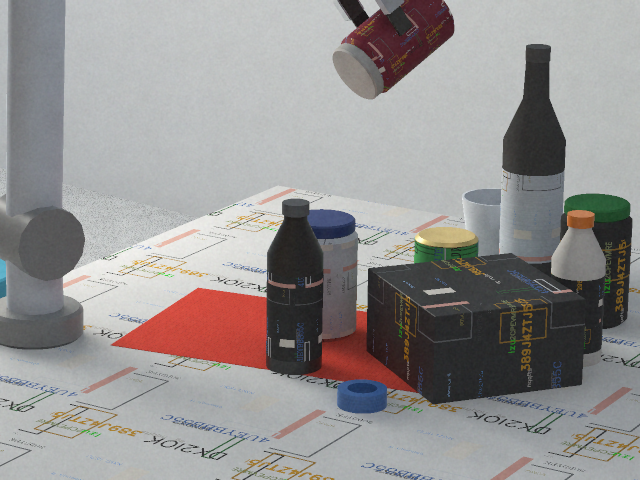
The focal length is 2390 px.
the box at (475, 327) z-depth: 2.53 m
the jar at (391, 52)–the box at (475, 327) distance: 0.47 m
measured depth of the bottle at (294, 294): 2.60 m
